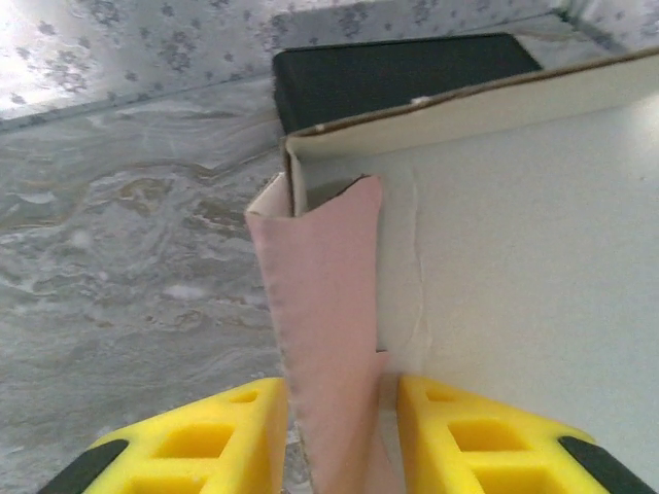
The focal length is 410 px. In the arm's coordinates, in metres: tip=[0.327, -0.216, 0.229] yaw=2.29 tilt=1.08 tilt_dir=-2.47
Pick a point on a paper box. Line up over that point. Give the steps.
Paper box: pixel (467, 232)
Going straight down, the gripper lands at: (340, 399)
Offset right in the picture ≈ 0.029 m
Offset up in the picture ≈ 0.033 m
Picture right, in the arm's axes = (cos(yaw), sin(yaw)) = (cos(2.29), sin(2.29)) = (-0.659, 0.752)
Picture up, in the arm's axes = (-sin(yaw), cos(yaw)) = (-0.752, -0.659)
Move = offset right · picture right + offset up · picture up = 0.029 · (-0.659, 0.752) + 0.033 · (-0.752, -0.659) = (-0.044, 0.000) m
Goal = tip + move = (0.327, -0.216) + (-0.044, 0.000) = (0.283, -0.216) m
Length of the move = √((-0.044)² + 0.000²) = 0.044 m
Lined up before the move (within 0.02 m)? 0.044 ≥ 0.02, so no
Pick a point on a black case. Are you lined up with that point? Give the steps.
Black case: pixel (325, 84)
Going straight down, the gripper lands at: (340, 399)
Offset right in the picture ≈ -0.001 m
Offset up in the picture ≈ 0.339 m
Picture right, in the arm's axes = (cos(yaw), sin(yaw)) = (cos(2.29), sin(2.29)) = (-0.659, 0.752)
Picture up, in the arm's axes = (-sin(yaw), cos(yaw)) = (-0.752, -0.659)
Move = offset right · picture right + offset up · picture up = -0.001 · (-0.659, 0.752) + 0.339 · (-0.752, -0.659) = (-0.254, -0.224) m
Goal = tip + move = (0.327, -0.216) + (-0.254, -0.224) = (0.073, -0.440) m
Length of the move = √((-0.254)² + (-0.224)²) = 0.339 m
Lined up (within 0.02 m)? 0.339 ≥ 0.02, so no
